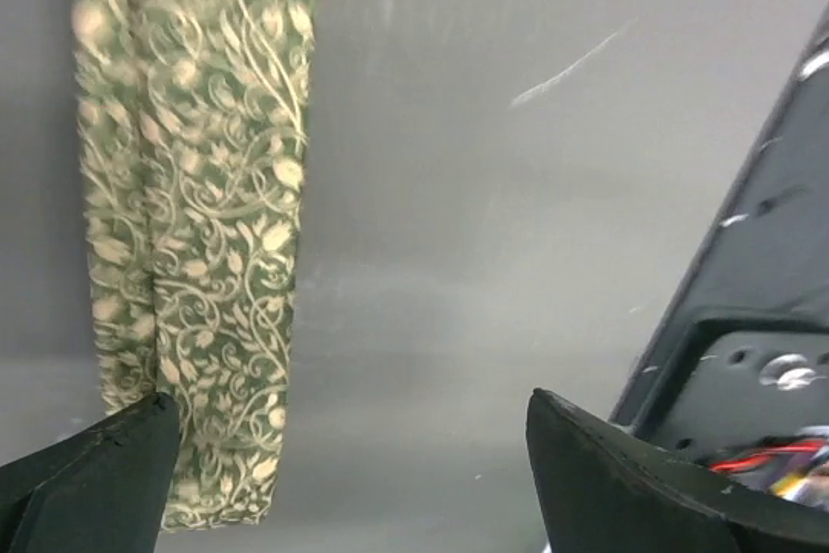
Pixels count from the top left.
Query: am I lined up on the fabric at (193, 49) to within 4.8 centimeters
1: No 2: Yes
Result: 1
